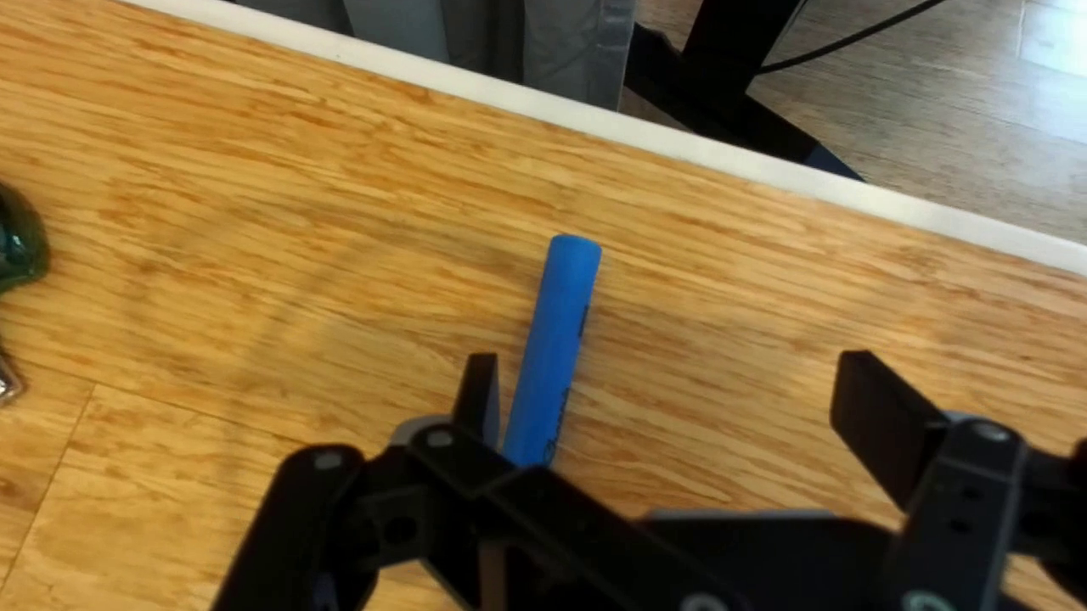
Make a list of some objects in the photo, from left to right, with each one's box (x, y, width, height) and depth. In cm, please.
dark green glossy object: [0, 184, 48, 109]; 20.4 cm
small metal object: [0, 356, 24, 49]; 20.1 cm
gray fabric bin: [238, 0, 398, 109]; 47.2 cm
blue cylindrical marker: [503, 235, 98, 231]; 19.4 cm
black metal stand: [624, 0, 239, 180]; 89.7 cm

